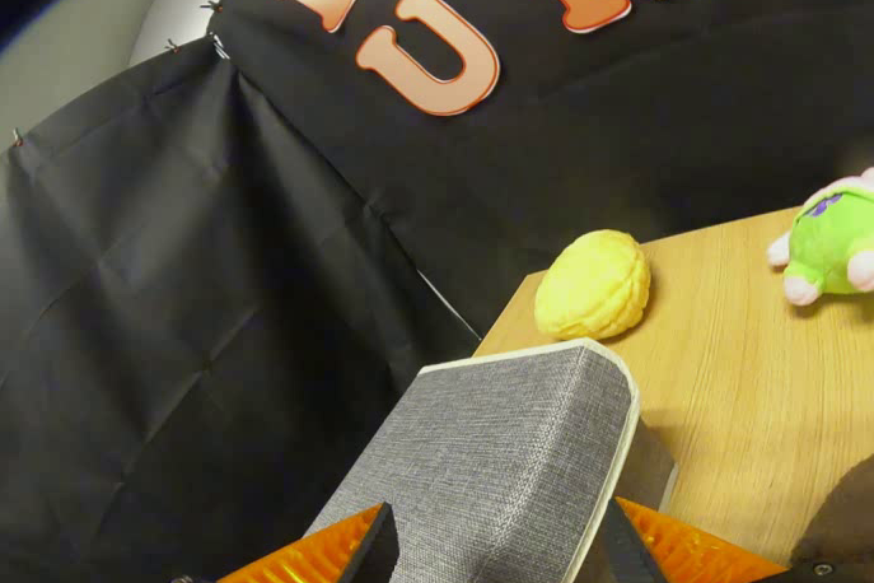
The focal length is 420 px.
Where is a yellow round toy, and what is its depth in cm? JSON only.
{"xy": [592, 284], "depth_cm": 48.8}
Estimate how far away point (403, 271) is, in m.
0.978
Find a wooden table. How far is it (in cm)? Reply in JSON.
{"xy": [767, 396], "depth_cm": 31.7}
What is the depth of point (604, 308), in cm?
48.6
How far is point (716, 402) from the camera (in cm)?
35.3
